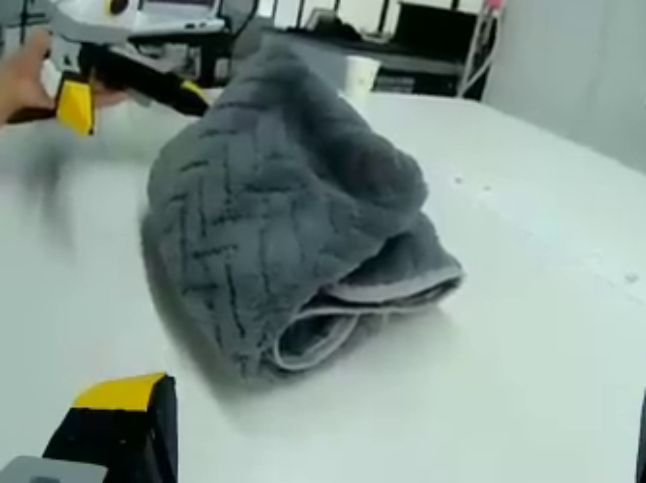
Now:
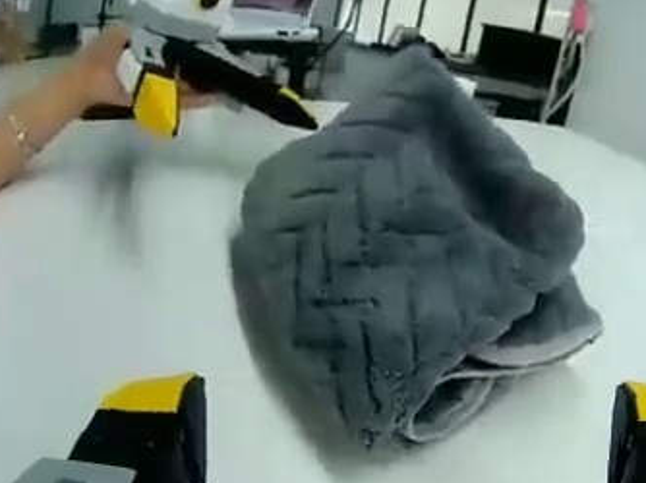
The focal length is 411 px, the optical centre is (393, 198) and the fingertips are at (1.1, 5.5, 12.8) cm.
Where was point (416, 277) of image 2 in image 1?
[267, 226]
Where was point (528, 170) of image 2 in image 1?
[367, 133]
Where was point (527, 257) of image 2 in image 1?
[366, 207]
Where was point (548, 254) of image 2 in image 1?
[392, 205]
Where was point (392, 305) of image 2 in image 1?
[247, 248]
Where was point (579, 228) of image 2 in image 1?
[417, 181]
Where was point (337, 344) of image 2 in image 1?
[211, 286]
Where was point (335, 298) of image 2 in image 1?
[208, 249]
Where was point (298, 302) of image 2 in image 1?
[184, 257]
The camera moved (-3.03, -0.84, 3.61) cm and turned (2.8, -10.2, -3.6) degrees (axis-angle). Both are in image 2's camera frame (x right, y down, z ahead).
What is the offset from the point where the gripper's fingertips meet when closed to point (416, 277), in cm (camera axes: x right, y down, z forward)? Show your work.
Match in image 1: (267, 226)
Lens distortion: too large to triangulate
Depth by eye ≈ 14.4 cm
Right of the camera = (x − centre x) × depth / focal length = (416 − 393) × 14.4 / 411 = 0.8 cm
Down from the camera = (y − centre y) × depth / focal length = (277 − 198) × 14.4 / 411 = 2.8 cm
From the fingertips = (right, down, depth) − fingertips = (0.8, 2.8, 14.4) − (1.1, 5.5, 12.8) = (-0.3, -2.7, 1.6) cm
Would closing now pinch that exact spot? no
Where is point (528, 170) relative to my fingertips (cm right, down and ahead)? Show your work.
Match in image 1: (367, 133)
Lens distortion: too large to triangulate
Depth by eye ≈ 15.6 cm
Right of the camera ≈ 5.4 cm
Down from the camera ≈ -1.1 cm
From the fingertips = (right, down, depth) − fingertips = (5.4, -1.1, 15.6) − (1.1, 5.5, 12.8) = (4.3, -6.6, 2.8) cm
Would closing now pinch that exact spot? no
